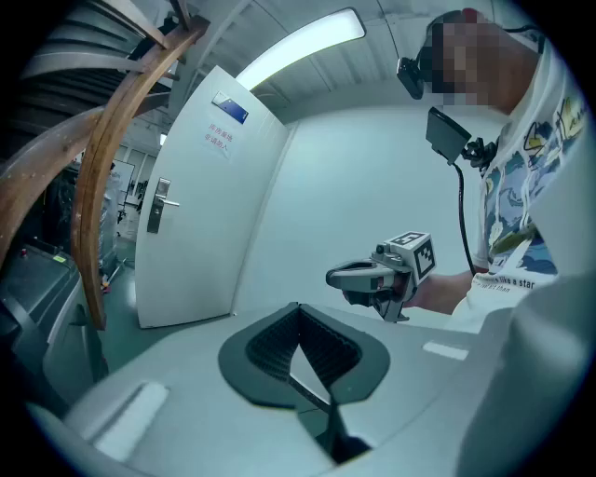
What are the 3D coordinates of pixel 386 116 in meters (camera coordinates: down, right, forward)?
(-0.895, 0.664, 0.754)

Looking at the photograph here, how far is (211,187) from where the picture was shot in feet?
2.81

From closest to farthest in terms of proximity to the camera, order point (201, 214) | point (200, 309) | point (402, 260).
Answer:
point (402, 260)
point (201, 214)
point (200, 309)

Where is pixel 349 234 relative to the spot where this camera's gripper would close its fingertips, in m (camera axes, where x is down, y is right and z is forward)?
(-0.066, 0.316, 0.725)

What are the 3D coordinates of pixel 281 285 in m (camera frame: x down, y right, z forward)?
(0.381, -0.119, 1.045)

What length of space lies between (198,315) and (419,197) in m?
1.89

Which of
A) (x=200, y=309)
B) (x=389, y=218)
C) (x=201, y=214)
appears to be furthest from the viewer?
(x=200, y=309)

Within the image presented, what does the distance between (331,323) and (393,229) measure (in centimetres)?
83.0

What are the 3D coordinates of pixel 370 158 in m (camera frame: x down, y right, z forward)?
(-0.516, 0.486, 0.804)

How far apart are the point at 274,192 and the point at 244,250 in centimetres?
59.0

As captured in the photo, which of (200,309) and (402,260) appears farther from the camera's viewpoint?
(200,309)

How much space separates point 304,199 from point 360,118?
80.1 centimetres

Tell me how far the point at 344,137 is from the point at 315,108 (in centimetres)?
55.1

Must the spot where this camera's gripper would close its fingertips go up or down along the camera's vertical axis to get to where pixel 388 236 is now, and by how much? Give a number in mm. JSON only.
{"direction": "up", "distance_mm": 54}

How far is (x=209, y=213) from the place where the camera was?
0.90 meters

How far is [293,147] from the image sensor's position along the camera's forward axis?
113.3 cm

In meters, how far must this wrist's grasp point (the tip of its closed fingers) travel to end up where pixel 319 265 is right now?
0.83

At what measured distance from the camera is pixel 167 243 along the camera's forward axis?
718 millimetres

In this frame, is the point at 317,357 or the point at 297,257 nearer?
the point at 317,357

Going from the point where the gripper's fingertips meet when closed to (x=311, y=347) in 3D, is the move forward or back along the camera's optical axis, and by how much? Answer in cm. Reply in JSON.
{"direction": "back", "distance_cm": 2.5}

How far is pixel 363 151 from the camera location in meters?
0.83

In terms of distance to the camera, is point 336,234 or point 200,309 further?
point 200,309

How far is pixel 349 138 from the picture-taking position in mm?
885

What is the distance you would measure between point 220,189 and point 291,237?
631 mm

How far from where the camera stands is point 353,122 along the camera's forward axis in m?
0.88

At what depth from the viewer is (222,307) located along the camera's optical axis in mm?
1214

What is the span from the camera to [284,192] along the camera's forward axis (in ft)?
3.69
